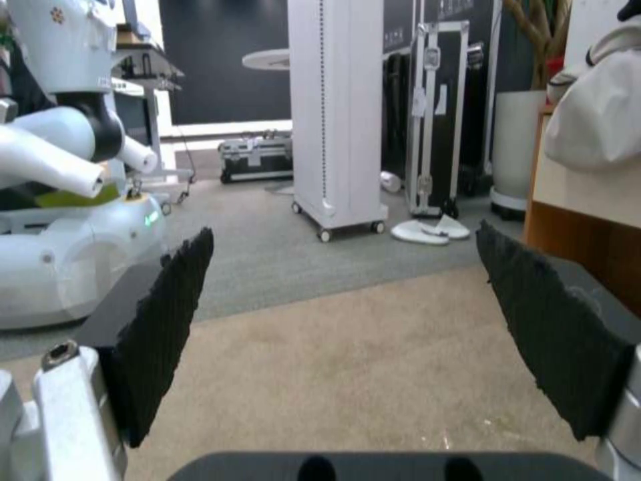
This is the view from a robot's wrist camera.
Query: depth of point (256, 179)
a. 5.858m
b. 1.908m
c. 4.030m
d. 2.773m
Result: d
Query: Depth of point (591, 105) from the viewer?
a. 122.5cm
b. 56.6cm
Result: b
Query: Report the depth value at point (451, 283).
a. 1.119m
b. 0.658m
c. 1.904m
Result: a
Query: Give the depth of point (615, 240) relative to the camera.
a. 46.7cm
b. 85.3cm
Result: b
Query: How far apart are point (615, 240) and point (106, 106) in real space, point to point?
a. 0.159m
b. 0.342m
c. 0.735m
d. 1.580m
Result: d
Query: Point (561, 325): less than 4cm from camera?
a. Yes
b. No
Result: b
